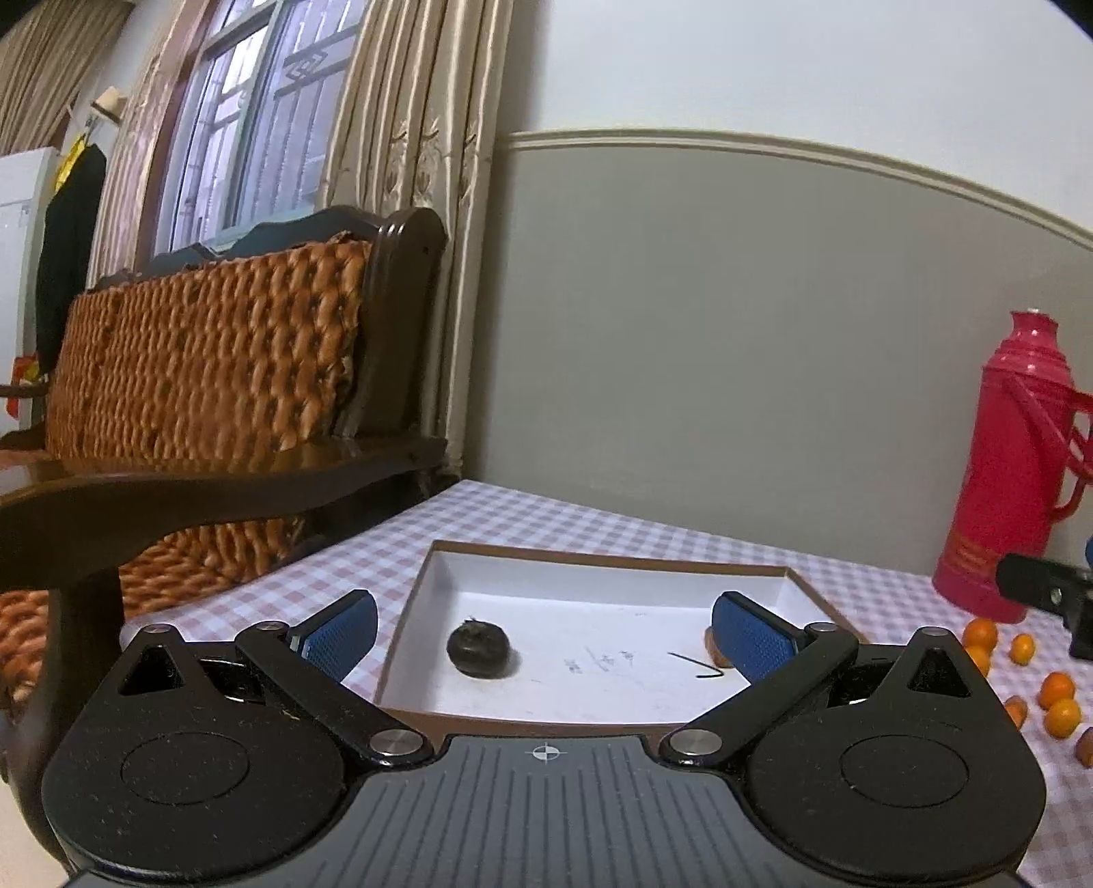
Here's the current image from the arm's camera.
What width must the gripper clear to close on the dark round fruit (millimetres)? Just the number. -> 42
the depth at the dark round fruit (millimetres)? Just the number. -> 313
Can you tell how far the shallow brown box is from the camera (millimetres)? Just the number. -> 429
